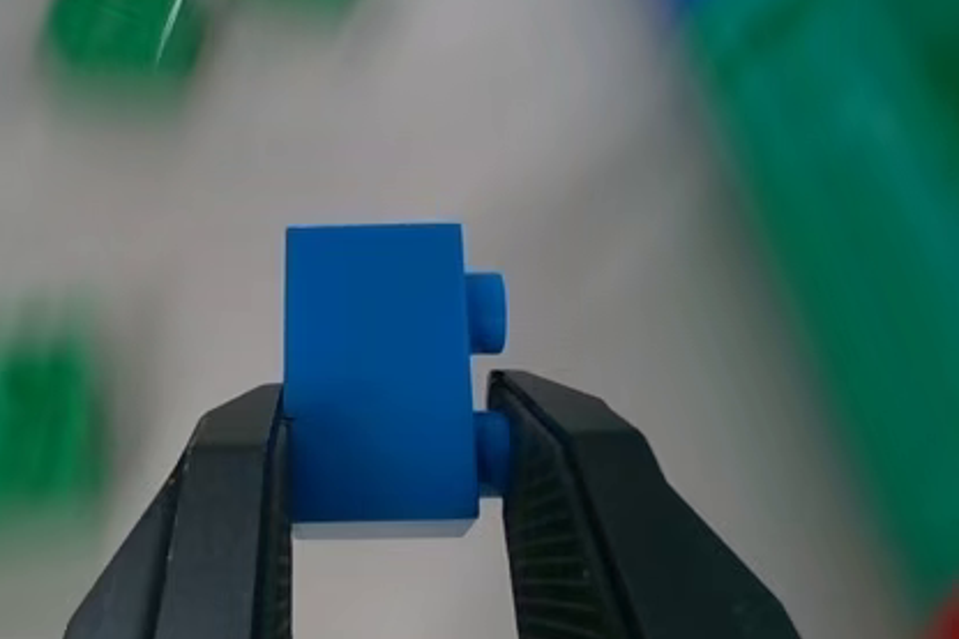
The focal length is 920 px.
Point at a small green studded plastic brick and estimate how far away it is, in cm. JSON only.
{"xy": [127, 10], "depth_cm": 21.0}
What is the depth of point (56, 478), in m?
0.151
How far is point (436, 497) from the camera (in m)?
0.092
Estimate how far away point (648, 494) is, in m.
0.072
